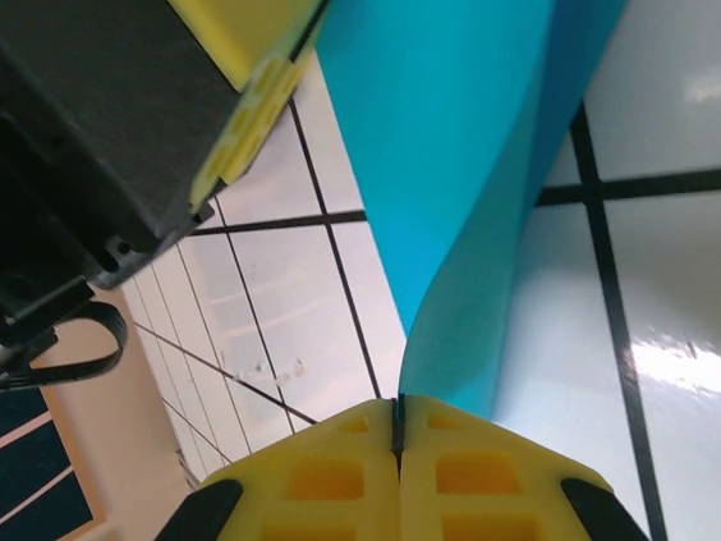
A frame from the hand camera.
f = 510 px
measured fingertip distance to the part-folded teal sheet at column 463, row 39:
79 mm
